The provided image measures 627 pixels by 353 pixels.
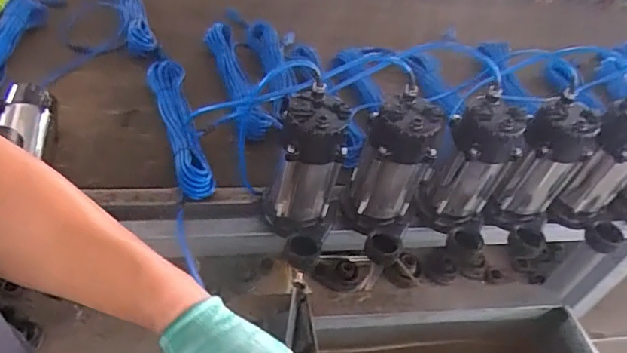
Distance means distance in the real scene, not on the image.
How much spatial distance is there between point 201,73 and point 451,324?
0.870 m

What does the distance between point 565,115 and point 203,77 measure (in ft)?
2.841

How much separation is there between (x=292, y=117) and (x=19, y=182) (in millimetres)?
364

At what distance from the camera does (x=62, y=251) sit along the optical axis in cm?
38.7

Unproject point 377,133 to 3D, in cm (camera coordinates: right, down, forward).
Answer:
(9.1, -6.2, 73.0)

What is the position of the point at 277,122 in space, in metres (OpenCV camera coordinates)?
(-0.064, -0.095, 0.891)

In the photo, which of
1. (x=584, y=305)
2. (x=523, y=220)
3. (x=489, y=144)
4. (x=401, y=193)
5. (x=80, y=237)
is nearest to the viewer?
(x=80, y=237)

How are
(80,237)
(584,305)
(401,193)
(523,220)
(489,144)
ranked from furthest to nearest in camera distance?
1. (584,305)
2. (523,220)
3. (401,193)
4. (489,144)
5. (80,237)

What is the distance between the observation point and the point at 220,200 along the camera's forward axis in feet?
2.818

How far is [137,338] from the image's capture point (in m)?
1.433

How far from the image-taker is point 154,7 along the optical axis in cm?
133.3

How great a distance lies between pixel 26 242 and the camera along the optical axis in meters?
0.383

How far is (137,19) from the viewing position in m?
1.126

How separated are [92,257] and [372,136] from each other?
1.477 feet

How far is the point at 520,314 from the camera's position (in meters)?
0.827

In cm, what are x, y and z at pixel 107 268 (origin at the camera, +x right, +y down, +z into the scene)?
(-16.1, 7.2, 39.0)

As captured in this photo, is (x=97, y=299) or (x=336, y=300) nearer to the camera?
(x=97, y=299)

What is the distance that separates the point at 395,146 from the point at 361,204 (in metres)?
0.127

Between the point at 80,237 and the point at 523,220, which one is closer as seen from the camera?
the point at 80,237

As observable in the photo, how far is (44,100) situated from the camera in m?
0.833

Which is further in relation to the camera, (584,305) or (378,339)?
(584,305)

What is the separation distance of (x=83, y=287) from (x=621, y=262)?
3.570 ft

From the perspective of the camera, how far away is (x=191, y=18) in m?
1.255
